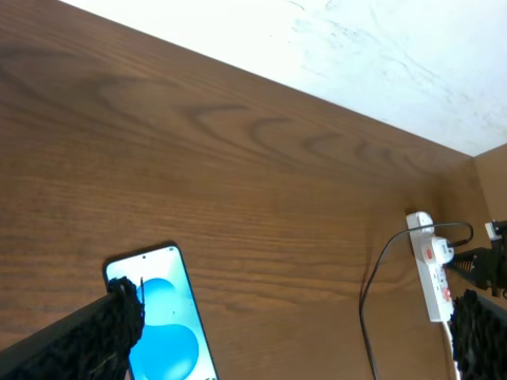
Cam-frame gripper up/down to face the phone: down
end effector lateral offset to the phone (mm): 123 to the left
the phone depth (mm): 329
